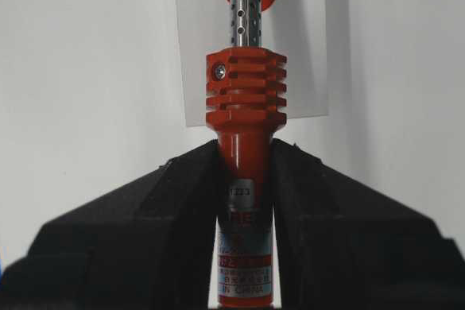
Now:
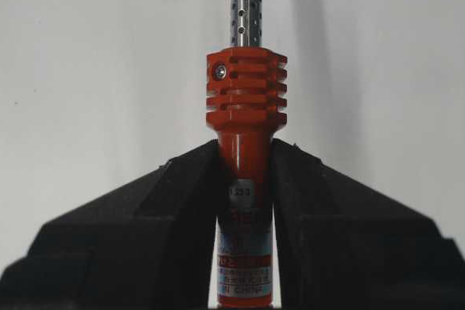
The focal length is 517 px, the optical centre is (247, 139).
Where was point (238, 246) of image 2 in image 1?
moved
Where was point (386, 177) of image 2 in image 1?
hidden
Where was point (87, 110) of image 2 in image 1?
hidden
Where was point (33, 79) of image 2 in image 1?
hidden
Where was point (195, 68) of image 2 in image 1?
hidden
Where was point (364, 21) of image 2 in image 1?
[379, 157]
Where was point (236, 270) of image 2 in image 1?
moved
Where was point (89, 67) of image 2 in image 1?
hidden
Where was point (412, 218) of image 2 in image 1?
on the gripper
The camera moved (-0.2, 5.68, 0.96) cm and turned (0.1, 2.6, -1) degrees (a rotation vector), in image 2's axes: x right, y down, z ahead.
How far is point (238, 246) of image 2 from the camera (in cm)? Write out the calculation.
In image 1: it moved, so can't triangulate
Estimated depth ~ 14.3 cm
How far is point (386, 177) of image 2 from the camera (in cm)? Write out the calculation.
In image 1: hidden, so can't triangulate
Estimated depth ~ 22.0 cm
